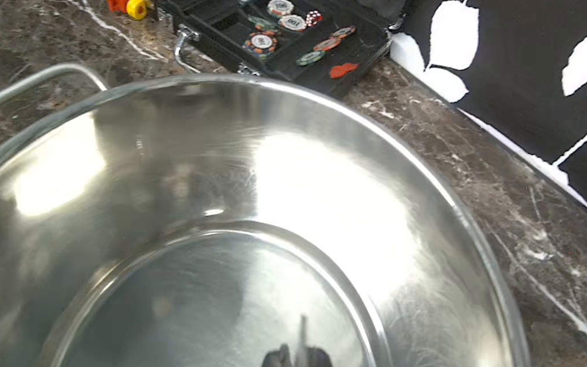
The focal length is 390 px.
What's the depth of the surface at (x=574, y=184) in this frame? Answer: It's 48.5 cm away.
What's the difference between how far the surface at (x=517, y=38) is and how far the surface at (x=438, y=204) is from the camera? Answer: By about 23.6 cm.
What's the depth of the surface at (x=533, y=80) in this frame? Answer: Roughly 46.5 cm from the viewpoint.
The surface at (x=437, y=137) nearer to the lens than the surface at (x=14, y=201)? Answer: No.
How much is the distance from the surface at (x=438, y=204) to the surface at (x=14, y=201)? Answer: roughly 23.1 cm
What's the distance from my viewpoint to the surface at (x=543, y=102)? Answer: 46.8 cm.
